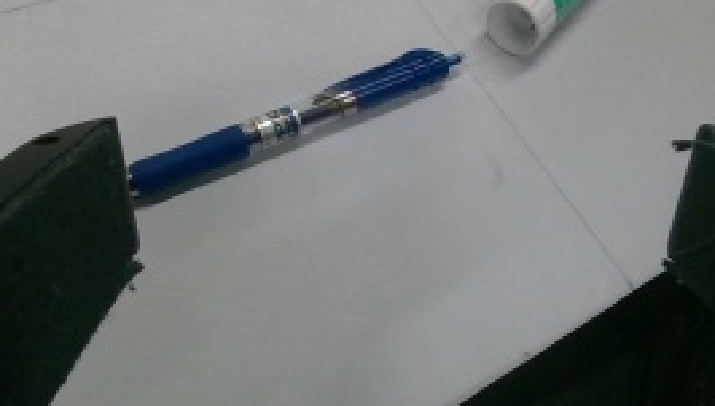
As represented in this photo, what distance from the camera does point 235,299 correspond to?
0.18 metres

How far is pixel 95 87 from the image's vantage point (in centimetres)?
20.8

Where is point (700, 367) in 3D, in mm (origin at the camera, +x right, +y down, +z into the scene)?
(135, 65, 227)

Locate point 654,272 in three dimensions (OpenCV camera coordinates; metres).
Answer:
(0.108, 0.025, 0.210)

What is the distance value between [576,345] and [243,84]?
0.529ft

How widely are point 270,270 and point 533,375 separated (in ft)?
0.36

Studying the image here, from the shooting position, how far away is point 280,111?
205 mm

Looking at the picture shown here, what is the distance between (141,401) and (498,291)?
0.12 metres

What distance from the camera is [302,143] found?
211 mm

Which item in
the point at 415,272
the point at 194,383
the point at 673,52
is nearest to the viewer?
the point at 194,383

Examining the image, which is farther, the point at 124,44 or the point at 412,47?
the point at 412,47

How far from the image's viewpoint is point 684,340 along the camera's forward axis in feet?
0.76

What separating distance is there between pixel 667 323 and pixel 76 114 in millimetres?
237

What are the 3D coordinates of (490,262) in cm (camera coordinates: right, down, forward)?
(4.6, 2.0, 20.2)

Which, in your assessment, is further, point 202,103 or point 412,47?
point 412,47

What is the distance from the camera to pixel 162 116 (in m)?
0.21

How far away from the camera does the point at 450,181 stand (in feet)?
0.70

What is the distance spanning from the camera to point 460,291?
195 mm

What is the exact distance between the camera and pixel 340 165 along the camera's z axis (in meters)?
0.21

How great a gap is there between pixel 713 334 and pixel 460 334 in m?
0.11

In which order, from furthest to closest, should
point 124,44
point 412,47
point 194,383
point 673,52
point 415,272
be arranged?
point 673,52
point 412,47
point 124,44
point 415,272
point 194,383

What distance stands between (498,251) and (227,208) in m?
0.09

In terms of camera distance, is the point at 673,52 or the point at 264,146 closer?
the point at 264,146
